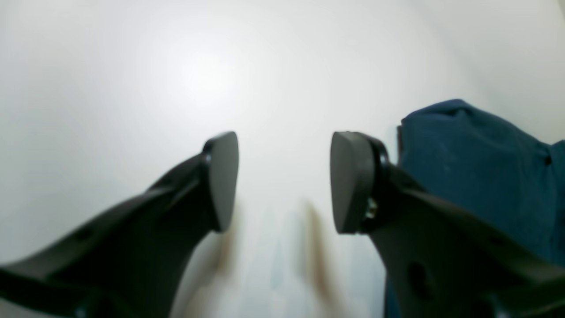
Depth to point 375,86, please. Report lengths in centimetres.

19.3

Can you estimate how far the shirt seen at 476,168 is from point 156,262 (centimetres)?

20.2

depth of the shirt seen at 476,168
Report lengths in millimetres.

170

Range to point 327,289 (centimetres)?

15.5

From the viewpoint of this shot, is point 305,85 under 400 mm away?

Yes.

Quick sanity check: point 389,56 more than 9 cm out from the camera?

Yes.

